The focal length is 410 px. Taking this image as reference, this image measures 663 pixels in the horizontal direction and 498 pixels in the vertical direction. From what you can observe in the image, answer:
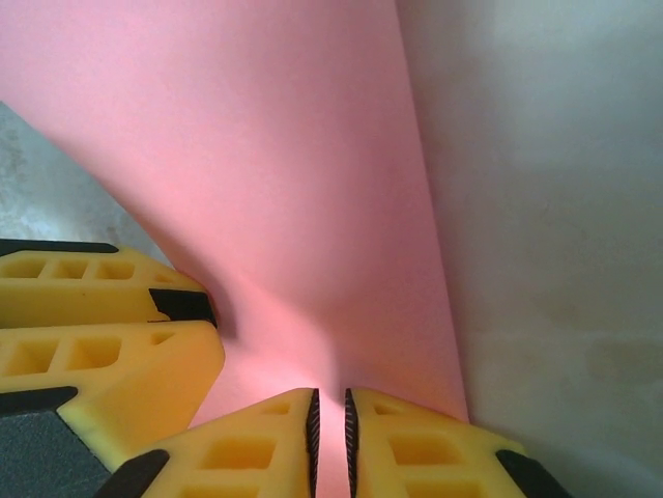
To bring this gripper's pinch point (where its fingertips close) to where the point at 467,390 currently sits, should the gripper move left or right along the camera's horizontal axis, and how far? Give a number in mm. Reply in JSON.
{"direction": "right", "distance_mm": 24}

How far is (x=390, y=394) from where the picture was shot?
84mm

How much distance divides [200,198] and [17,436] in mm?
65

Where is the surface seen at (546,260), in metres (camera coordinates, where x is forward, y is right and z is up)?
(0.060, 0.032, -0.001)

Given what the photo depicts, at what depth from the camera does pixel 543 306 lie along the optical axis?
0.061 meters

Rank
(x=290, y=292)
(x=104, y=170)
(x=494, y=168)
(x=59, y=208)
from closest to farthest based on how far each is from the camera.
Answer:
1. (x=494, y=168)
2. (x=290, y=292)
3. (x=104, y=170)
4. (x=59, y=208)

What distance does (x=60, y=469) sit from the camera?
8.4 cm

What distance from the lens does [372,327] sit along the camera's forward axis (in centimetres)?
8.3

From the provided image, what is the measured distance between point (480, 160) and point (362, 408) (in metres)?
0.049

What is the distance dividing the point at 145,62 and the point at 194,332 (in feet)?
0.245

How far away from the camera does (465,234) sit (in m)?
0.067

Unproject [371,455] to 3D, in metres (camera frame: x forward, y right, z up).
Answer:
(0.062, 0.006, -0.031)

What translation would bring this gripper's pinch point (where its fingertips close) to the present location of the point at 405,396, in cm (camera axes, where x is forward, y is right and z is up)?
(-1.0, 1.4, 0.6)

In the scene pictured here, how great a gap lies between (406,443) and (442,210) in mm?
41

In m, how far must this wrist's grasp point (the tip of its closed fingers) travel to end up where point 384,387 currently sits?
0.015

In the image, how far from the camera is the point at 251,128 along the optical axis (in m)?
0.090

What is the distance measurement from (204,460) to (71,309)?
75 millimetres

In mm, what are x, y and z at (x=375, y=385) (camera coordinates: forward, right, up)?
(87, 9, -28)

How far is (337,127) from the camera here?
0.074 metres

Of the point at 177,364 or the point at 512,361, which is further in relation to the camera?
the point at 177,364

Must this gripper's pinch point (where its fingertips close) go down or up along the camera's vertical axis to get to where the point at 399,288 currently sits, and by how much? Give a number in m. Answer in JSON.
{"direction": "up", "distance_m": 0.029}

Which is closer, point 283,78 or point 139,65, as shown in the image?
point 283,78

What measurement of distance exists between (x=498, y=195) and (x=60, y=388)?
0.090 metres

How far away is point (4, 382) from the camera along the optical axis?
8.0 centimetres

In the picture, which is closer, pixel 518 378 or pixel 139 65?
pixel 518 378

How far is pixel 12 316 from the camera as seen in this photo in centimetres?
10.9

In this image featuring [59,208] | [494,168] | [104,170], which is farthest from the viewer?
[59,208]
